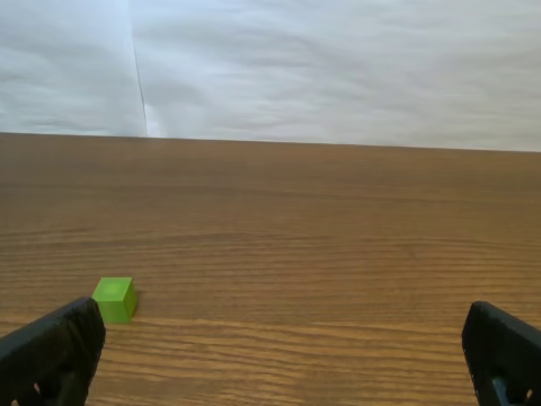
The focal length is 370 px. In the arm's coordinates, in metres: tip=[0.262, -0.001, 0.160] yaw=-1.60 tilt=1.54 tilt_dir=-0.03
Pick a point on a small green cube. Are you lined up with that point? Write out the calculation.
Small green cube: pixel (116, 297)
Where the gripper would land, going straight down: below the image
Gap right in the image: about -0.131 m
Gap up in the image: about 0.148 m
Image right, in the arm's axes = (cos(yaw), sin(yaw)) = (cos(-1.60), sin(-1.60)) = (-0.029, -1.000)
Image up, in the arm's axes = (-sin(yaw), cos(yaw)) = (1.000, -0.029)
Move = gap right * image right + gap up * image up = -0.131 * (-0.029, -1.000) + 0.148 * (1.000, -0.029) = (0.152, 0.127) m
Goal = tip + move = (0.262, -0.001) + (0.152, 0.127) = (0.414, 0.126) m
Length of the move = sqrt(0.152^2 + 0.127^2) = 0.198 m
Lined up (within 0.02 m)? 0.198 >= 0.02, so no
